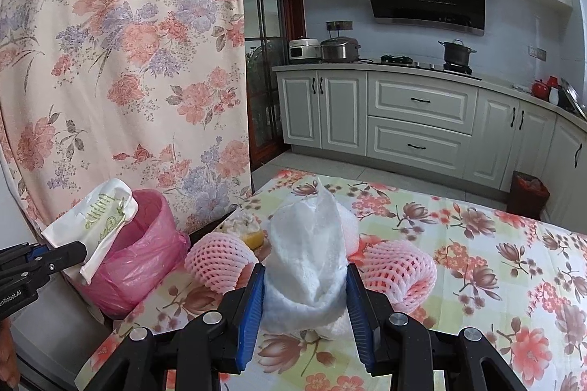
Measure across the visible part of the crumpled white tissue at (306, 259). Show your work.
True span ≈ 3.7 cm
Opposite edges: (266, 258), (348, 262)
Span in the image = sqrt((348 - 266)^2 + (262 - 258)^2) = 82 px
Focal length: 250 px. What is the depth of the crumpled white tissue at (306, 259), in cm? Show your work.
Depth = focal length * true span / span in the image = 250 * 3.7 / 82 = 11.3 cm
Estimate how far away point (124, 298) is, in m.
0.278
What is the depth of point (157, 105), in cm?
47.3
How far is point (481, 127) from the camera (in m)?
1.206
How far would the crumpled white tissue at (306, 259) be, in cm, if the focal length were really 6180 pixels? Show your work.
Depth = focal length * true span / span in the image = 6180 * 3.7 / 82 = 278.9 cm
